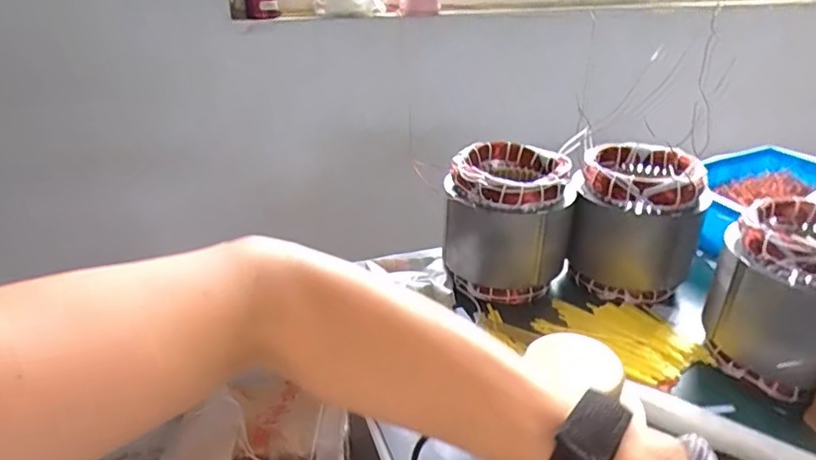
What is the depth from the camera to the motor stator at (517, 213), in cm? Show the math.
Edge pixels: (510, 141), (510, 304)
Real size across the view ≈ 20.8 cm
Size in pixels = 304 - 141 = 163 px
Focal length ≈ 560 px
Distance = focal length · real size / size in pixels = 560 · 20.8 / 163 = 71.5 cm
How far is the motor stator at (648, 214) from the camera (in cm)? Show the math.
Edge pixels: (641, 143), (641, 305)
Real size across the view ≈ 20.7 cm
Size in pixels = 305 - 143 = 162 px
Distance = focal length · real size / size in pixels = 560 · 20.7 / 162 = 71.6 cm
